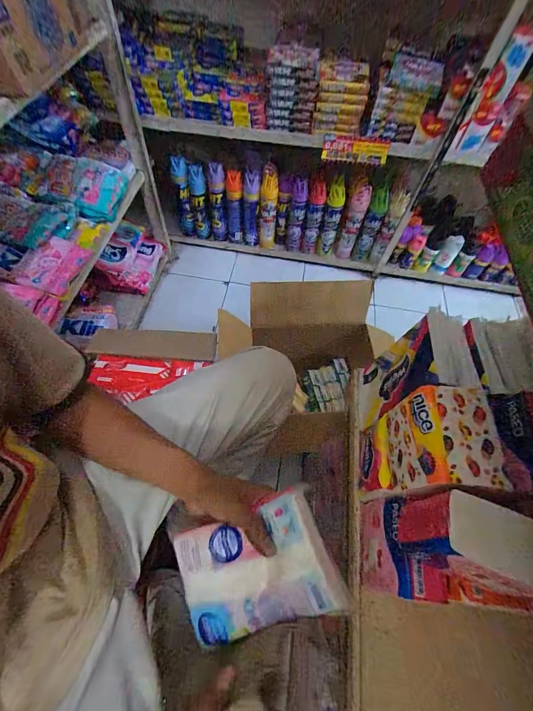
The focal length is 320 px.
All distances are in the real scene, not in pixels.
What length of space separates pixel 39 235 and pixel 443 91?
48.11 inches

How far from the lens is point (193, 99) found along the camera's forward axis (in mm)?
1069

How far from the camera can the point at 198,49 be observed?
1.318 m

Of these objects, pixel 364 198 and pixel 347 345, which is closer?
pixel 347 345

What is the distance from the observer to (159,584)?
2.048 feet

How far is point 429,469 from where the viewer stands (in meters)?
0.290

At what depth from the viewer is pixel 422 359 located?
1.251 feet

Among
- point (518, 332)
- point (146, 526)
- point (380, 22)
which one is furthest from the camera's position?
point (380, 22)

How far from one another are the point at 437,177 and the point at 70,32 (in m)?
1.185

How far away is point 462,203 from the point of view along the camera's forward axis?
1.342 metres

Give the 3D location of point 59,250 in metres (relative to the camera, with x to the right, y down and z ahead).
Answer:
(-0.506, -0.256, 0.780)

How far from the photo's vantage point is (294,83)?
979 mm

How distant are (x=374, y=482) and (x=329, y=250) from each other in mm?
1210

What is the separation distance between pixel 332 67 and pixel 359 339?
884mm

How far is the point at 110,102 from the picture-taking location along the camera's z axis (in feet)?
3.220

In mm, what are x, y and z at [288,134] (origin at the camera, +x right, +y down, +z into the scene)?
(77, -755, 1100)

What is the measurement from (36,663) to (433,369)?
0.498 metres

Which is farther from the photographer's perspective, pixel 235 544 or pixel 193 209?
pixel 193 209

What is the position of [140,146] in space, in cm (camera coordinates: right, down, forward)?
(-40.1, -66.3, 102.1)

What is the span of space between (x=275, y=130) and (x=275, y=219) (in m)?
0.337

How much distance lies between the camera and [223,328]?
0.797m

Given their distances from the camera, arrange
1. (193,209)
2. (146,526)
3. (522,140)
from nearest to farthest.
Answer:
1. (146,526)
2. (522,140)
3. (193,209)

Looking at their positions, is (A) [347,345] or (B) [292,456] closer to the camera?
(B) [292,456]
